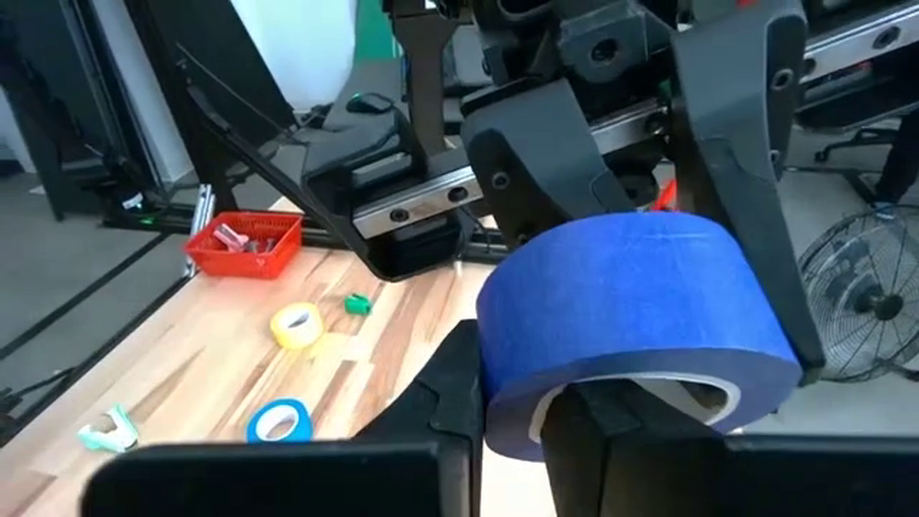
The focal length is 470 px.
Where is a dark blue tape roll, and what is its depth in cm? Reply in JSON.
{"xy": [623, 299], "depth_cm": 7.5}
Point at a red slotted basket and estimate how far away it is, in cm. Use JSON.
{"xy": [263, 224], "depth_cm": 77.3}
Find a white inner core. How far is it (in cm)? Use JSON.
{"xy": [282, 414], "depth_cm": 49.9}
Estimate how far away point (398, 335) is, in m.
0.609
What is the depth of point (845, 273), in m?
1.355
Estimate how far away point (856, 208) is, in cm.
243.0
